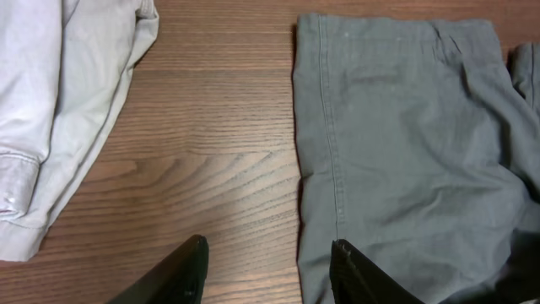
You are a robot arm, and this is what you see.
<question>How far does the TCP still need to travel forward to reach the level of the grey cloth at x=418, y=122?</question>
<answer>Approx. 24.4 centimeters.</answer>
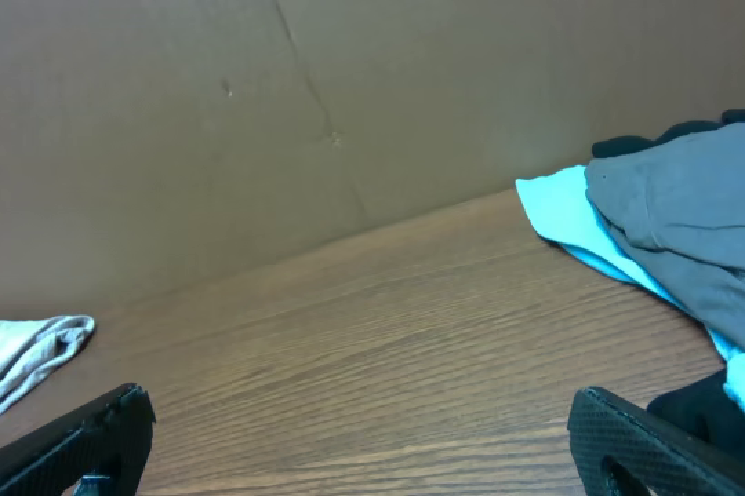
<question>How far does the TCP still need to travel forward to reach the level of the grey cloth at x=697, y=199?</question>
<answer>Approx. 25.1 centimeters.</answer>
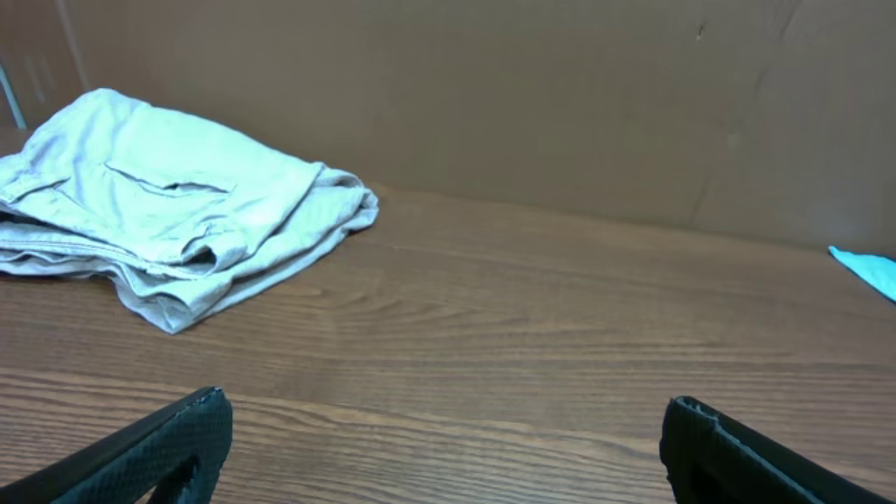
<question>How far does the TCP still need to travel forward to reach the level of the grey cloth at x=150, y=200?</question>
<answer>Approx. 31.6 centimeters.</answer>
